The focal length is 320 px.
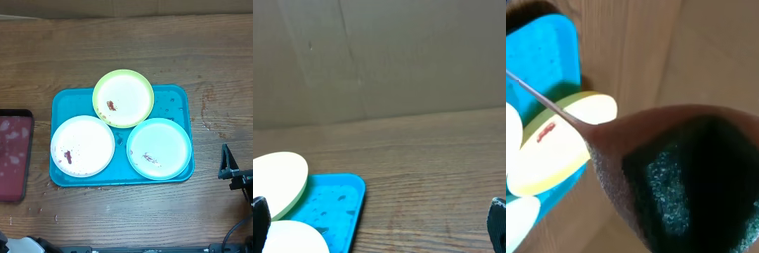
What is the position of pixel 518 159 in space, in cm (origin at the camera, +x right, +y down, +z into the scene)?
(-13.7, 4.1, 42.5)

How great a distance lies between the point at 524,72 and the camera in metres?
0.355

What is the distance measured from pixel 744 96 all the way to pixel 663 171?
0.591m

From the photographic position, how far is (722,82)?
24.81 inches

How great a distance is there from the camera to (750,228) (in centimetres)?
6.5

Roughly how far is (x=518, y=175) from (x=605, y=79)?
18.5 centimetres

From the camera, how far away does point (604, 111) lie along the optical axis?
492mm

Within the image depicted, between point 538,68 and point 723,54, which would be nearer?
point 538,68

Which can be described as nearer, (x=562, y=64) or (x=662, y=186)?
(x=662, y=186)

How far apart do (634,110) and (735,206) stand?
2.163 feet

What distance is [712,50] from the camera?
23.61 inches

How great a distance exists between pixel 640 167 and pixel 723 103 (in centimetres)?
63.0

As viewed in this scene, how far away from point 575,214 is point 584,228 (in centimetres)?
19.2

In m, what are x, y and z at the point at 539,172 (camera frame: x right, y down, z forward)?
(-0.133, 0.068, 0.503)

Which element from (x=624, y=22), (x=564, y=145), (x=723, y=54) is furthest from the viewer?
(x=723, y=54)

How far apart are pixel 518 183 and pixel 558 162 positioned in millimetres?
77

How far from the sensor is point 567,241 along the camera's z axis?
0.928 m

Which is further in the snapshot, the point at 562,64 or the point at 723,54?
the point at 723,54

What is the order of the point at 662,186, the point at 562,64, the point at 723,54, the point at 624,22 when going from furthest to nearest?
the point at 723,54 → the point at 624,22 → the point at 562,64 → the point at 662,186

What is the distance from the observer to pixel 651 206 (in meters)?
0.065

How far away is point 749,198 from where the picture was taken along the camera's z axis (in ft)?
0.212

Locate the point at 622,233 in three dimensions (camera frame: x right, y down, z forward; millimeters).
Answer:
(-36, 413, 1257)

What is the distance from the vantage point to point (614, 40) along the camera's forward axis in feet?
1.537
